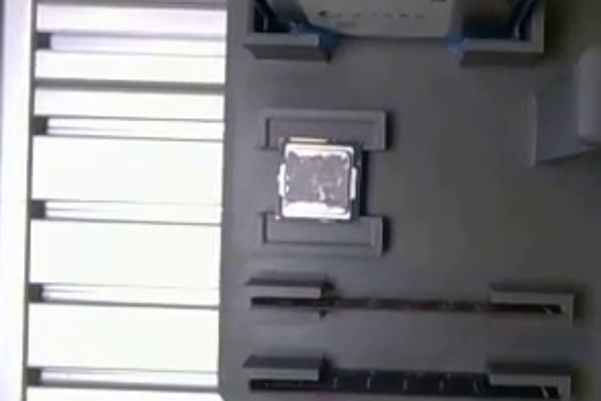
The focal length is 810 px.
How far back from the lens is the small silver chip located at x=317, y=170?
Options: 18cm | 25cm | 13cm | 36cm

36cm

the small silver chip located at x=317, y=170, width
Options: 4cm | 6cm

4cm

